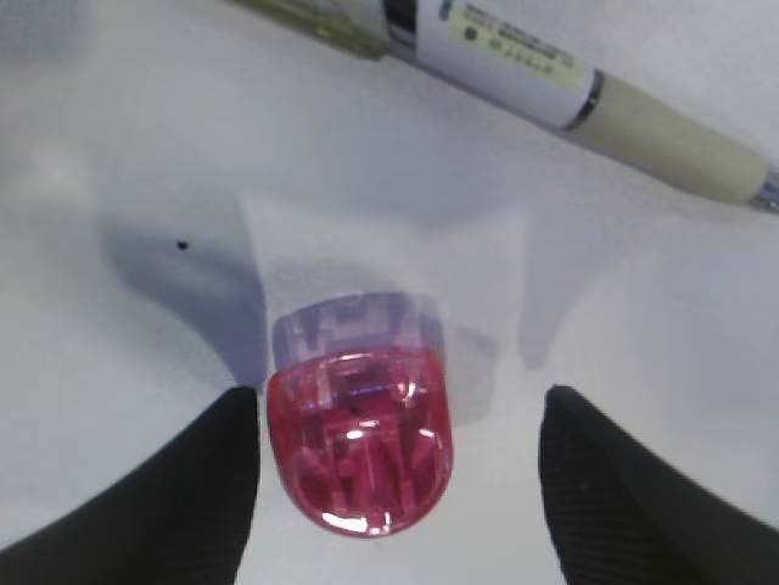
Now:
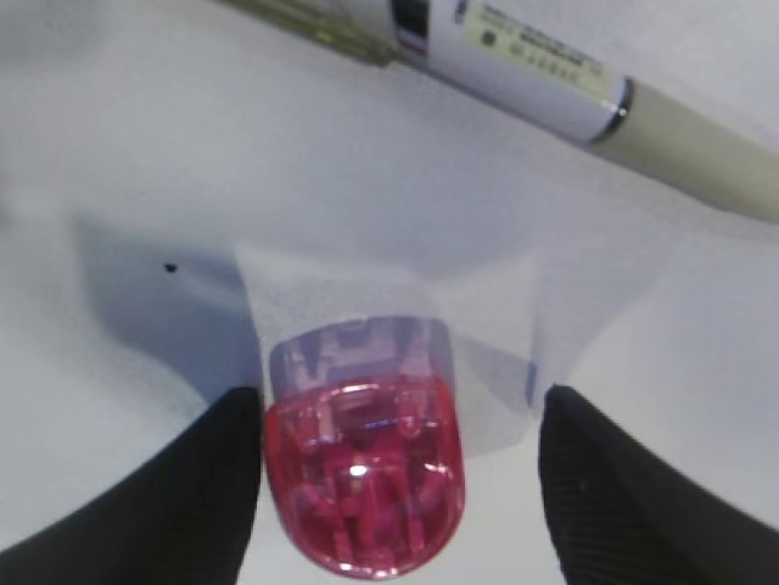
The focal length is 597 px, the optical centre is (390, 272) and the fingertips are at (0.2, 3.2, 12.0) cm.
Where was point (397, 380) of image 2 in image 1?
[390, 350]
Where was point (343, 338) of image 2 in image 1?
[341, 312]
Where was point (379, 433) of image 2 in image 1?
[374, 399]
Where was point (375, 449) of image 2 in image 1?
[370, 413]
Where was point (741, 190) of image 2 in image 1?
[707, 175]
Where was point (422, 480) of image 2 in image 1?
[414, 444]
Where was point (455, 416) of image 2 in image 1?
[445, 386]
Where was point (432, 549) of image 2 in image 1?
[422, 509]
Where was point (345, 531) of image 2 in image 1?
[341, 491]
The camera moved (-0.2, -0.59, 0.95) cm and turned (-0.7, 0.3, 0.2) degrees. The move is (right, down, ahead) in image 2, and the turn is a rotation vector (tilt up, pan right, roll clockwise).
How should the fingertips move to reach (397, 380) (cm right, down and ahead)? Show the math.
In image 1: (390, 350)
Lens distortion: small
Corrected for the turn = (390, 350) rotated by (0.7, -0.3, -0.2) degrees = (387, 343)
Shift in y = 343 - 380 = -37 px
Pixels from centre = 343 - 272 = 71 px
Depth = (focal length · move down - pixels from centre · move ahead) / shift = (597 · (-0.59) - 71 · 0.95) / (-37) = (-352.23 - 67.45) / (-37) = -419.68 / (-37) = 11.3 cm
Right of the camera = (x - centre x) · depth / focal length = (397 - 390) · 11.3 / 597 = 0.1 cm
Down from the camera = (y - centre y) · depth / focal length = (380 - 272) · 11.3 / 597 = 2.0 cm
Offset = (right, down, depth) - fingertips = (0.1, 2.0, 11.3) - (0.2, 3.2, 12.0) = (-0.1, -1.2, -0.7) cm
Is that point where the fingertips would close? maybe
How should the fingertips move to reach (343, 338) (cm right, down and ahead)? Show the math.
In image 1: (341, 312)
Lens distortion: small
Corrected for the turn = (341, 312) rotated by (0.7, -0.3, -0.2) degrees = (338, 305)
Shift in y = 305 - 338 = -33 px
Pixels from centre = 305 - 272 = 33 px
Depth = (focal length · move down - pixels from centre · move ahead) / shift = (597 · (-0.59) - 33 · 0.95) / (-33) = (-352.23 - 31.35) / (-33) = -383.58 / (-33) = 11.6 cm
Right of the camera = (x - centre x) · depth / focal length = (343 - 390) · 11.6 / 597 = -0.9 cm
Down from the camera = (y - centre y) · depth / focal length = (338 - 272) · 11.6 / 597 = 1.3 cm
Offset = (right, down, depth) - fingertips = (-0.9, 1.3, 11.6) - (0.2, 3.2, 12.0) = (-1.1, -1.9, -0.4) cm
Is that point where the fingertips would close? no
